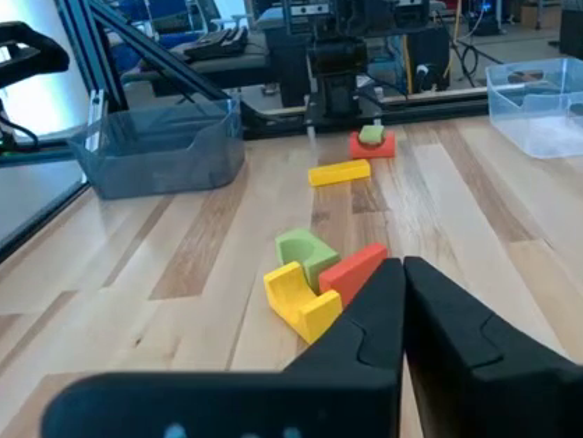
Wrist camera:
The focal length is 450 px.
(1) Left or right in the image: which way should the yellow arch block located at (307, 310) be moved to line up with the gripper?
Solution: right
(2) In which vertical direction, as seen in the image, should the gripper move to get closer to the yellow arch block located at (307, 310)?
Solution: down
